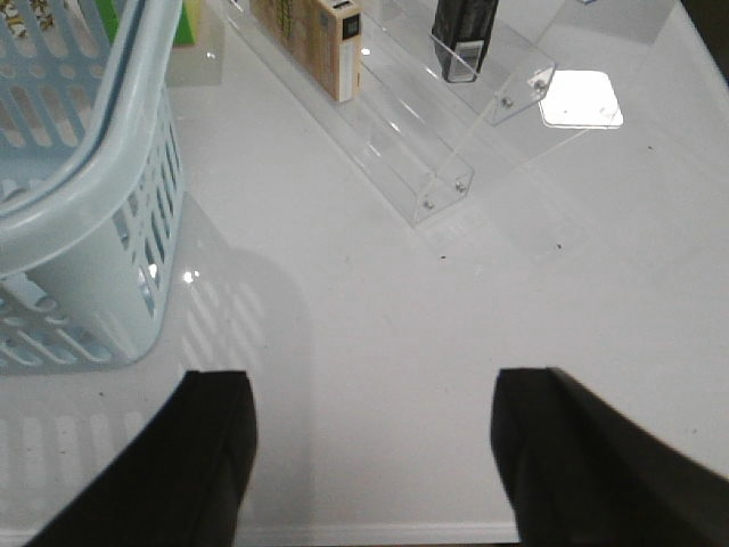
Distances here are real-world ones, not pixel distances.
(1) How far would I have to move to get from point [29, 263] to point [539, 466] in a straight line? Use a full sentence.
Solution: Going straight from point [29, 263] to point [539, 466] covers 18.2 centimetres.
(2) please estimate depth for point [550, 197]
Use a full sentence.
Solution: The photo places point [550, 197] at a depth of 44.4 centimetres.
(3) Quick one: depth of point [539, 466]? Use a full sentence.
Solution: Looking through the camera, point [539, 466] is about 8.5 centimetres away.
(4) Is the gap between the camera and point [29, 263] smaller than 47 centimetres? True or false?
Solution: True.
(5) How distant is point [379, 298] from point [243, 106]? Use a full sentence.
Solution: The real-world distance between point [243, 106] and point [379, 298] is approximately 22.1 centimetres.
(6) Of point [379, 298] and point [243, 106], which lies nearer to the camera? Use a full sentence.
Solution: Of the two, point [379, 298] and point [243, 106], the one nearest the camera is point [379, 298].
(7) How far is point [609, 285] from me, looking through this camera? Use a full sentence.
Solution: Point [609, 285] sits 40.0 centimetres from the camera.
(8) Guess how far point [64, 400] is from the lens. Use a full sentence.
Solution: Relative to the camera, point [64, 400] sits at a depth of 34.0 centimetres.
